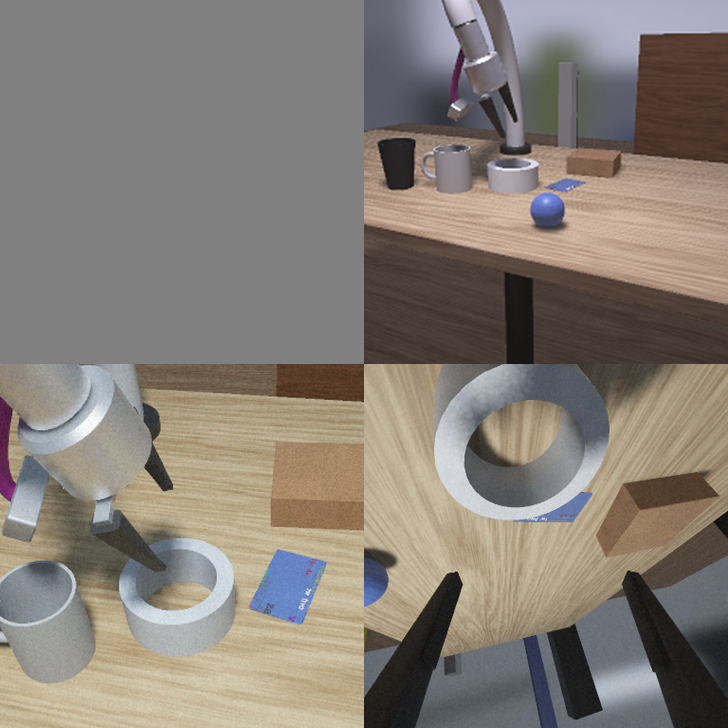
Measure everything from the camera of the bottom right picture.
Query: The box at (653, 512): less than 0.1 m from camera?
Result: No.
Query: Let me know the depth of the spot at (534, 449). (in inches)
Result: 7.0
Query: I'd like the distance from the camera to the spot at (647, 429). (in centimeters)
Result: 19.6
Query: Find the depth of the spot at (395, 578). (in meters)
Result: 0.292
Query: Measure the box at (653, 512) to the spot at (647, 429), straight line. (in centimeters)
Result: 8.6
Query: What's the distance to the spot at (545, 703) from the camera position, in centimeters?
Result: 165.8
